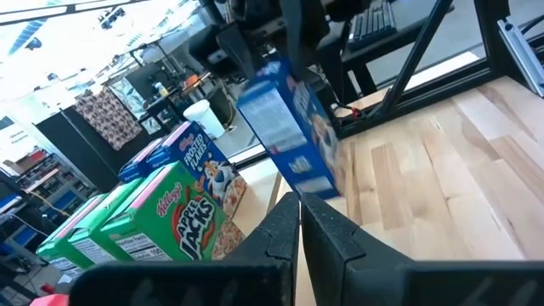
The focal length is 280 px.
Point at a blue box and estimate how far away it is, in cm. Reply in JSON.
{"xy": [280, 107], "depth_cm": 21.3}
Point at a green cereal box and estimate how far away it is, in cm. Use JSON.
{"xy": [55, 251], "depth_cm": 25.1}
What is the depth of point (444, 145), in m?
0.461
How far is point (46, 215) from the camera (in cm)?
271.9
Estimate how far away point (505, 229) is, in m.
0.309
